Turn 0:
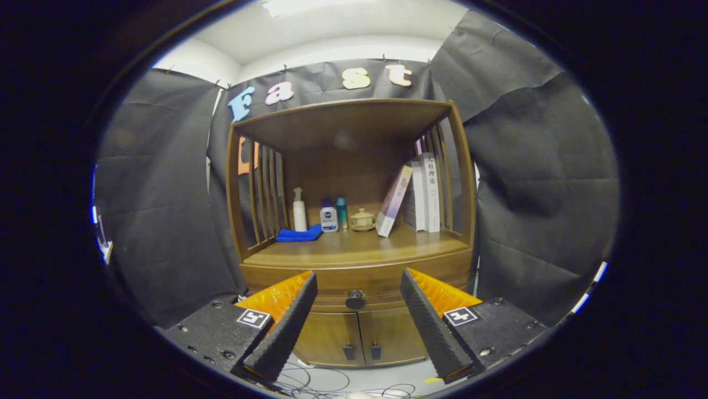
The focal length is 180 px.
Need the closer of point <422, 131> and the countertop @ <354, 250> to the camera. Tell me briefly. The countertop @ <354, 250> is the nearer one.
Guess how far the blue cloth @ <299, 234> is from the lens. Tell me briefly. About 0.567m.
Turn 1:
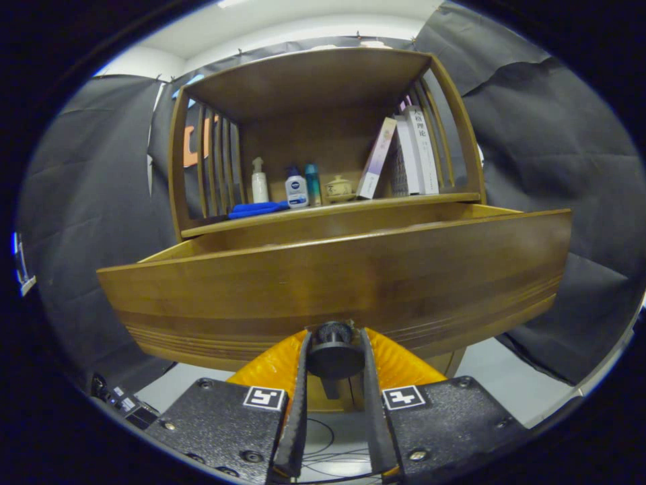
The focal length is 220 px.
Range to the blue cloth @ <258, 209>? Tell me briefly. I'd estimate 0.551m.
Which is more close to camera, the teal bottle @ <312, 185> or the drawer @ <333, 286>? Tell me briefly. The drawer, by the look of it.
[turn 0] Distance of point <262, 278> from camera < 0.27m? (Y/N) N.
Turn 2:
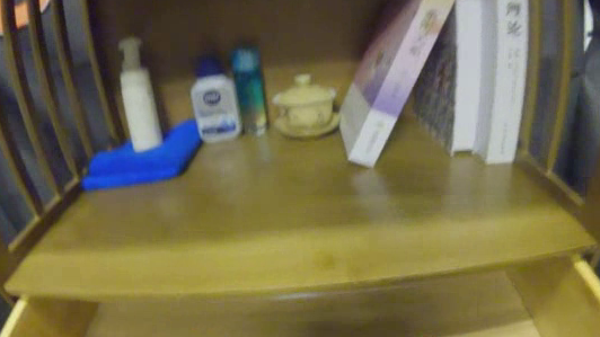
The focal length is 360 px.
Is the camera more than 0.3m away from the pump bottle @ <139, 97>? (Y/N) Y.
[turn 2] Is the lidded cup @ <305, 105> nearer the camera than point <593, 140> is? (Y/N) Y.
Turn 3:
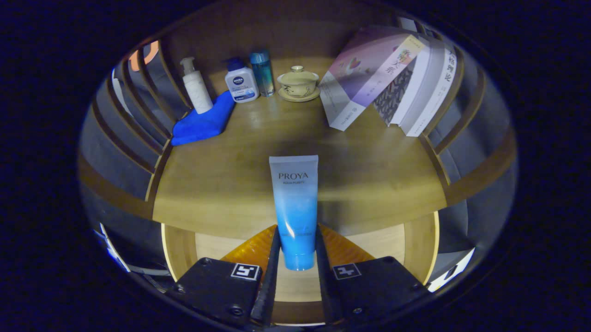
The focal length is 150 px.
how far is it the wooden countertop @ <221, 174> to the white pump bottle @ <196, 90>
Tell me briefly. 0.256m
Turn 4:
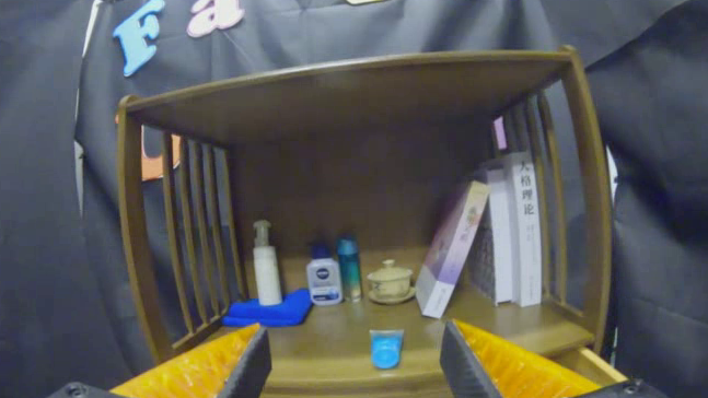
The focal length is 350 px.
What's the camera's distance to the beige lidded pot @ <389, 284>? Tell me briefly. Around 0.609m.
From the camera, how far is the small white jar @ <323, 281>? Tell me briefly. It's 0.652m away.
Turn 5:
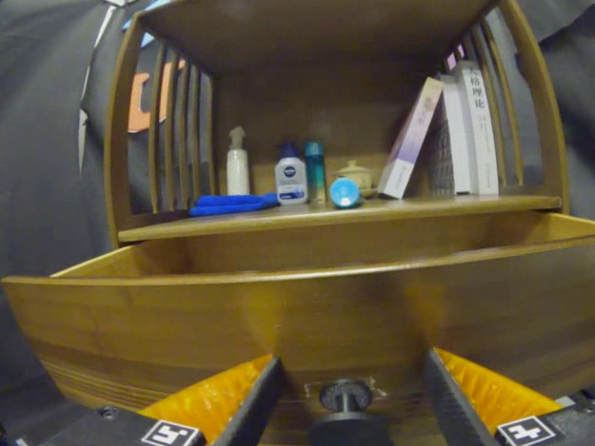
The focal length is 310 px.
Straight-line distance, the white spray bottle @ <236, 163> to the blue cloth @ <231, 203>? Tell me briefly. That's roughly 0.150m.
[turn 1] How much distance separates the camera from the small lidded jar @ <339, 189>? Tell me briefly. Around 0.591m.
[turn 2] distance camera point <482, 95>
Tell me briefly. Depth: 0.356m.
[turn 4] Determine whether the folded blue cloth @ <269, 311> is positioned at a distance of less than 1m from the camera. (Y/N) Y.
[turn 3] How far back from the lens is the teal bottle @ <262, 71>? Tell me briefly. The teal bottle @ <262, 71> sits about 0.250m away.
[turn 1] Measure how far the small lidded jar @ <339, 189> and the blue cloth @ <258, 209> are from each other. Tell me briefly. I get 0.232m.
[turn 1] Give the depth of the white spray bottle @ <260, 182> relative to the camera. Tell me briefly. The depth is 0.642m.
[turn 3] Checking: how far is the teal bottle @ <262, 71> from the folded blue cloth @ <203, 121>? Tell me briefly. Estimated: 0.177m.
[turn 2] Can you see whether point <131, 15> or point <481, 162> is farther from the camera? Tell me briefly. It's point <131, 15>.
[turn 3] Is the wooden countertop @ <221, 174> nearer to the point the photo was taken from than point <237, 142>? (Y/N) Y.
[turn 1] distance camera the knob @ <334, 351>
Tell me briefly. Its depth is about 0.106m.
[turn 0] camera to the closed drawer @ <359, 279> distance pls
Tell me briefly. I'd estimate 0.341m.
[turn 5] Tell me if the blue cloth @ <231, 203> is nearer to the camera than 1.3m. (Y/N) Y.
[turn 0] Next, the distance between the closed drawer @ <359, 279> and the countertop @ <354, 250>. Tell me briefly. ~0.109m
